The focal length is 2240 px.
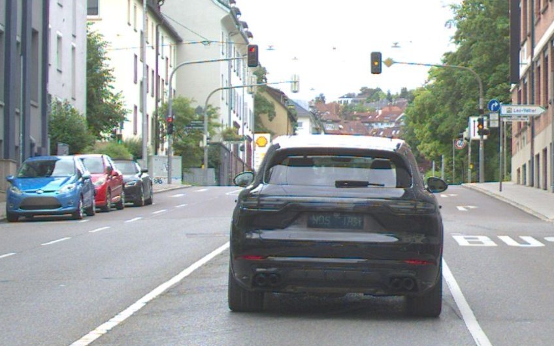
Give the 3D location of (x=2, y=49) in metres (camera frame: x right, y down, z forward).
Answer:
(-7.54, -3.38, 62.13)

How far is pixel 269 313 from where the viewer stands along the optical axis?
2021cm

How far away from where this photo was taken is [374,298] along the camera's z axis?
1965 cm

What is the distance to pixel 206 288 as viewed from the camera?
24.4 meters

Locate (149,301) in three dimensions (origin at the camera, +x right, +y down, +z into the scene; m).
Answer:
(-1.24, 1.25, 22.05)

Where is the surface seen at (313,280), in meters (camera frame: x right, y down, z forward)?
(0.32, 0.93, 19.55)

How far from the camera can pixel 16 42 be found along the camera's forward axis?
6266 cm

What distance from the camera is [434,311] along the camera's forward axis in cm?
2004

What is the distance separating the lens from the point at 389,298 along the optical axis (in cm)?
1978

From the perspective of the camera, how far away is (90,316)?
67.5 feet

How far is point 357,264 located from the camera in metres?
19.5

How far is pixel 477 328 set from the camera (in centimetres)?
1982
